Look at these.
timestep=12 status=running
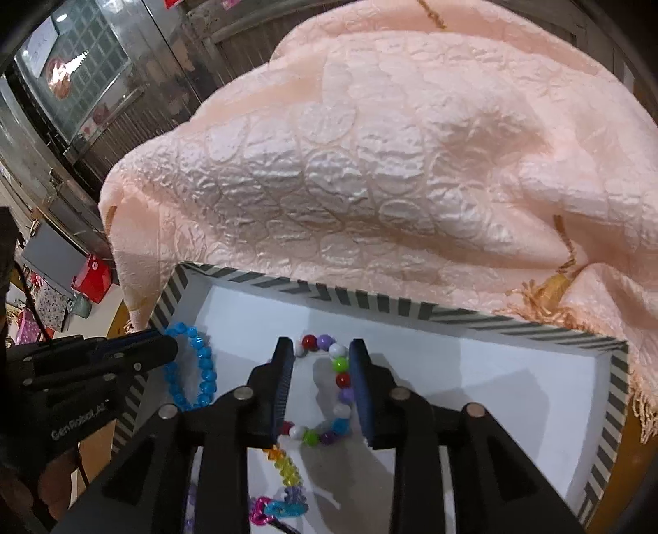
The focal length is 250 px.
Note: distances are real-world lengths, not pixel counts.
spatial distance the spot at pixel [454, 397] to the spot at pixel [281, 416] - 97 mm.
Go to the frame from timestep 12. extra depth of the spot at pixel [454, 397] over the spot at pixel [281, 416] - 36 mm.
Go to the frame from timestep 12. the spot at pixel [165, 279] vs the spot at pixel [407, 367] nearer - The spot at pixel [407, 367].
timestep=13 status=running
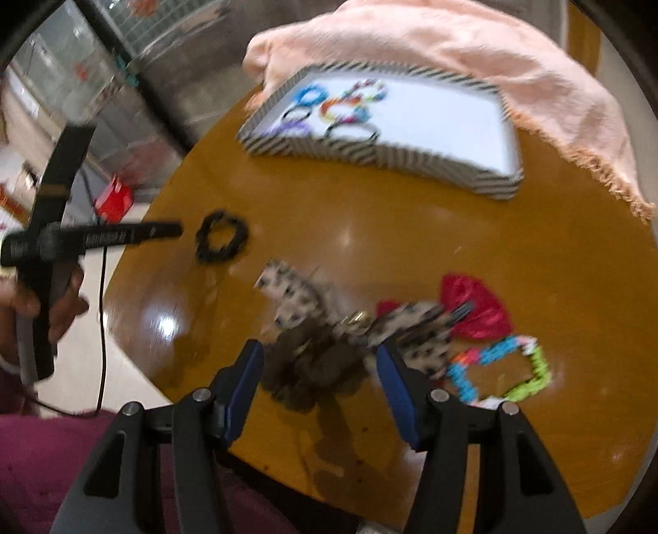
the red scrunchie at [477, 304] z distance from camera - 153 mm.
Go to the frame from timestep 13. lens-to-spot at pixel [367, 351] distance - 155 mm.
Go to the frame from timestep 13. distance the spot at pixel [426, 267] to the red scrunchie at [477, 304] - 54 mm.
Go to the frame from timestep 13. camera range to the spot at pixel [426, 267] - 192 mm.
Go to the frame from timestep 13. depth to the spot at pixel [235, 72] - 678 mm.
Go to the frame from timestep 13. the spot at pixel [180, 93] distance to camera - 811 mm.
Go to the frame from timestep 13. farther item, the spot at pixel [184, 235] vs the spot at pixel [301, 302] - The spot at pixel [184, 235].
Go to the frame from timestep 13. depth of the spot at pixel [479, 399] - 142 mm.
